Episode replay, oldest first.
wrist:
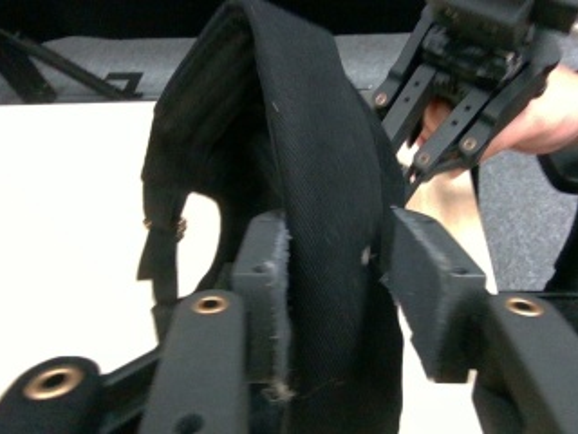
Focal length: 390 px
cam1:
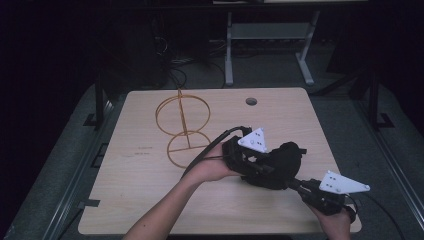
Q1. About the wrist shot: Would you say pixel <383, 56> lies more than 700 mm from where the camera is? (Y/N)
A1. Y

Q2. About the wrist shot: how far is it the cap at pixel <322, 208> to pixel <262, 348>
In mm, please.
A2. Roughly 36 mm

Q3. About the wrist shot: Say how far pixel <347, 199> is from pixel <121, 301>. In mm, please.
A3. Roughly 256 mm

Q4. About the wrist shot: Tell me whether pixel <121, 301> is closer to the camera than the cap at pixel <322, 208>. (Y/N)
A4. N

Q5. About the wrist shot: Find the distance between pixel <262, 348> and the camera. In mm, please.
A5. Roughly 76 mm

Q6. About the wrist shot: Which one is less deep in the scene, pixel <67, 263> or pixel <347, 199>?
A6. Pixel <347, 199>

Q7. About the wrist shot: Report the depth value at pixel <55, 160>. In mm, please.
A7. Roughly 396 mm

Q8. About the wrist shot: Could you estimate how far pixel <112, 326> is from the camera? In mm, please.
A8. Roughly 294 mm

